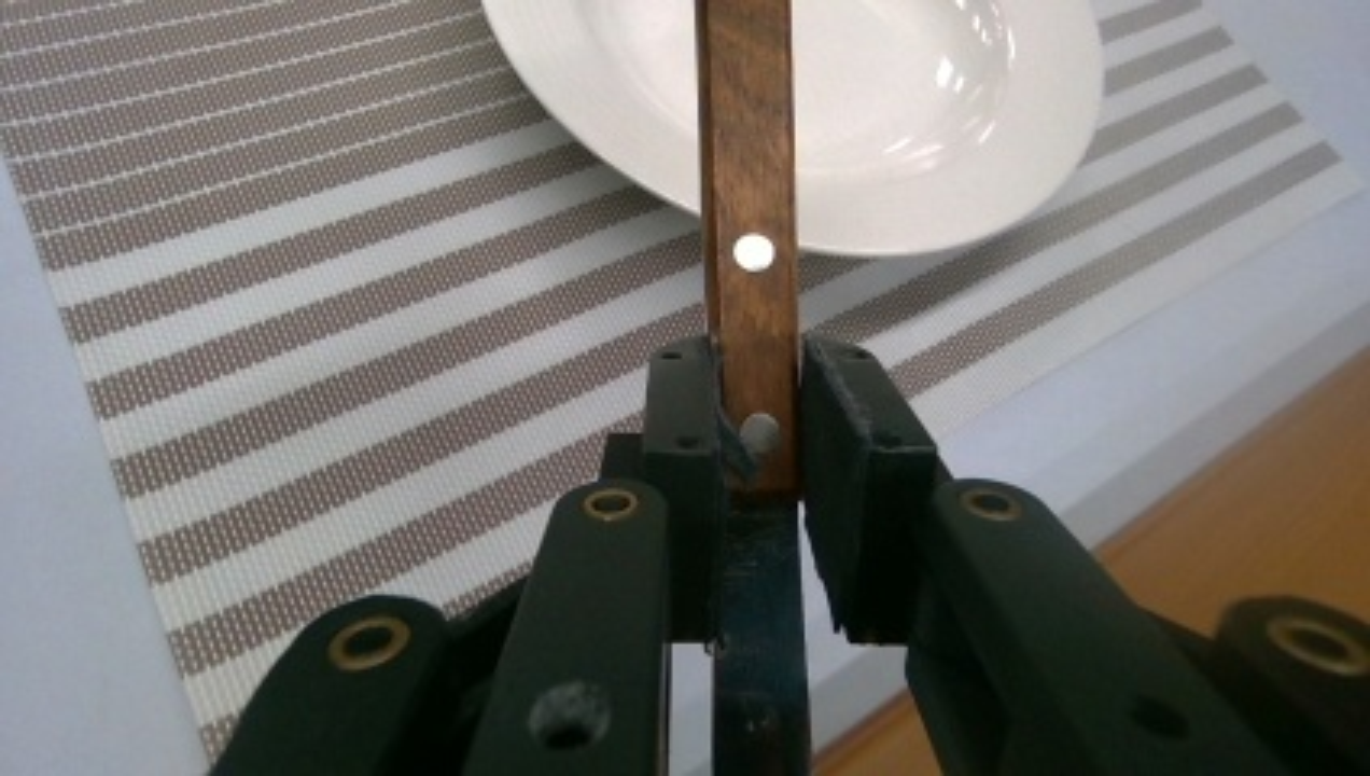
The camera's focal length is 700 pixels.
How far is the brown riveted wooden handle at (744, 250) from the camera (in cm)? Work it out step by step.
Real span ~ 1.3 cm
Opposite edges: (706, 251), (796, 249)
Apparent span = sqrt((796 - 706)**2 + (251 - 249)**2) = 90 px
Distance = focal length * real span / apparent span = 700 * 1.3 / 90 = 10.1 cm
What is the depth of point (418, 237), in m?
0.207
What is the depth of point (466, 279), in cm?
20.4
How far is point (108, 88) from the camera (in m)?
0.207
